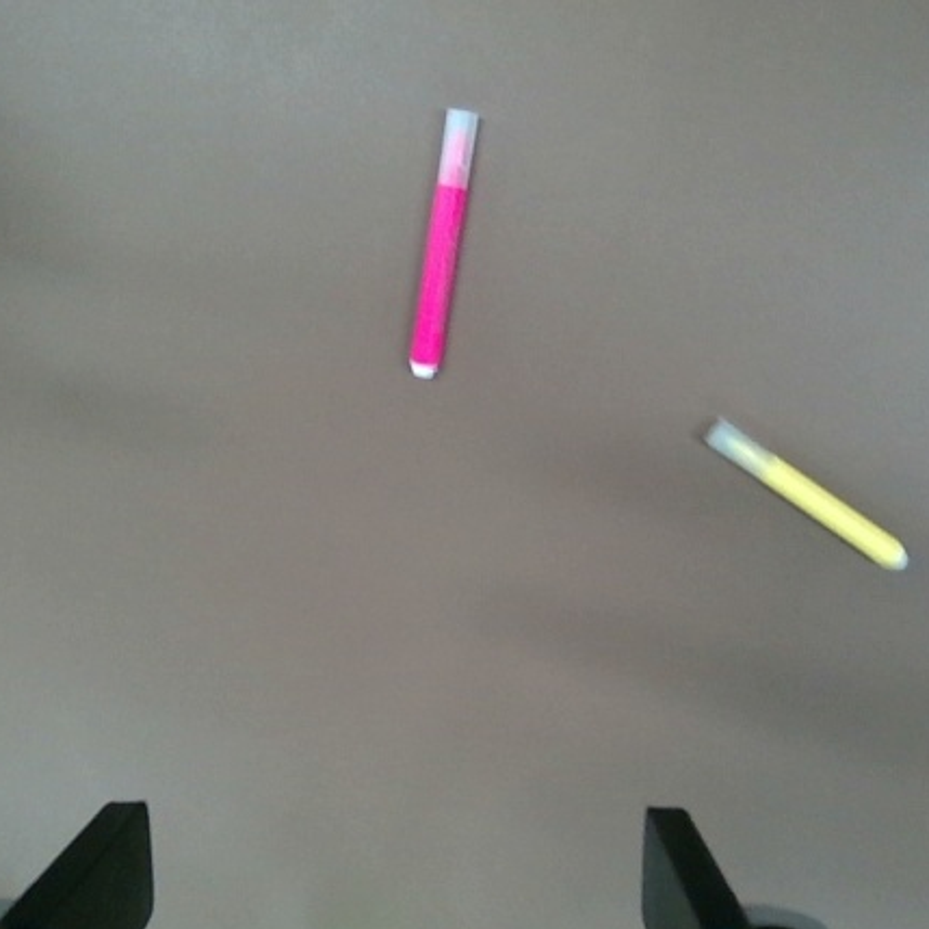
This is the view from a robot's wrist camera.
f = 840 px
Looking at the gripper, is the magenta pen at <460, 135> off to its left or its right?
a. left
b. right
b
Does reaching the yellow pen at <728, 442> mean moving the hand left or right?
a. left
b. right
b
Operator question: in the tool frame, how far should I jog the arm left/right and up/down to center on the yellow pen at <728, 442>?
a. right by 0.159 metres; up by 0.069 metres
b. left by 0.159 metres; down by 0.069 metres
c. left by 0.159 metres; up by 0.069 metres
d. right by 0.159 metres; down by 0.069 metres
a
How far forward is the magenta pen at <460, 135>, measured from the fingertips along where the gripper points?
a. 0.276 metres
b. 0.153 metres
a
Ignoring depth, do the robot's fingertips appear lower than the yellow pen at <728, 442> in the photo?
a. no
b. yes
b
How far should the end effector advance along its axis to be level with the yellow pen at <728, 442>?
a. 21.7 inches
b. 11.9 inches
b
